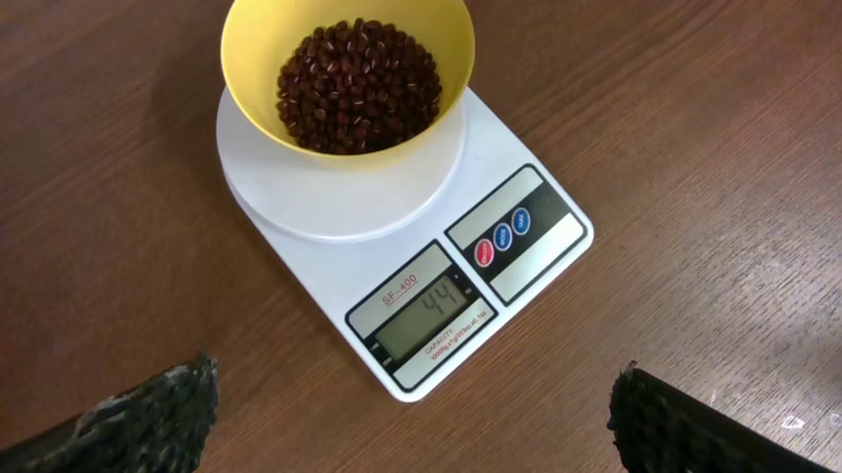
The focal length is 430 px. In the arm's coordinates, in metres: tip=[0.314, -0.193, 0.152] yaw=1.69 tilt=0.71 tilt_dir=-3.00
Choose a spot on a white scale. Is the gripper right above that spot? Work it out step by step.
White scale: pixel (422, 243)
Spot straight below the gripper: (424, 363)
Error right in the picture ≈ -0.001 m
Error up in the picture ≈ 0.066 m
Picture right, in the arm's axes = (cos(yaw), sin(yaw)) = (cos(1.69), sin(1.69)) = (-0.119, 0.993)
Picture up, in the arm's axes = (-sin(yaw), cos(yaw)) = (-0.993, -0.119)
Move = error right × picture right + error up × picture up = -0.001 × (-0.119, 0.993) + 0.066 × (-0.993, -0.119) = (-0.065, -0.009) m
Target = tip + move = (0.314, -0.193) + (-0.065, -0.009) = (0.249, -0.202) m
Distance to move = √((-0.065)² + (-0.009)²) = 0.066 m
Lined up (within 0.02 m)? 0.066 ≥ 0.02, so no
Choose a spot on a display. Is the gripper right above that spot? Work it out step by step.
Display: pixel (430, 309)
Spot straight below the gripper: (424, 363)
Error right in the picture ≈ 0.003 m
Error up in the picture ≈ 0.029 m
Picture right, in the arm's axes = (cos(yaw), sin(yaw)) = (cos(1.69), sin(1.69)) = (-0.119, 0.993)
Picture up, in the arm's axes = (-sin(yaw), cos(yaw)) = (-0.993, -0.119)
Move = error right × picture right + error up × picture up = 0.003 × (-0.119, 0.993) + 0.029 × (-0.993, -0.119) = (-0.029, 0.000) m
Target = tip + move = (0.314, -0.193) + (-0.029, 0.000) = (0.285, -0.193) m
Distance to move = √((-0.029)² + 0.000²) = 0.029 m
Lined up (within 0.02 m)? 0.029 ≥ 0.02, so no
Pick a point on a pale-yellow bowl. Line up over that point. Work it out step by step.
Pale-yellow bowl: pixel (267, 24)
Spot straight below the gripper: (424, 363)
Error right in the picture ≈ -0.081 m
Error up in the picture ≈ 0.170 m
Picture right, in the arm's axes = (cos(yaw), sin(yaw)) = (cos(1.69), sin(1.69)) = (-0.119, 0.993)
Picture up, in the arm's axes = (-sin(yaw), cos(yaw)) = (-0.993, -0.119)
Move = error right × picture right + error up × picture up = -0.081 × (-0.119, 0.993) + 0.170 × (-0.993, -0.119) = (-0.159, -0.101) m
Target = tip + move = (0.314, -0.193) + (-0.159, -0.101) = (0.155, -0.294) m
Distance to move = √((-0.159)² + (-0.101)²) = 0.188 m
Lined up to begin with (within 0.02 m)? 0.188 ≥ 0.02, so no
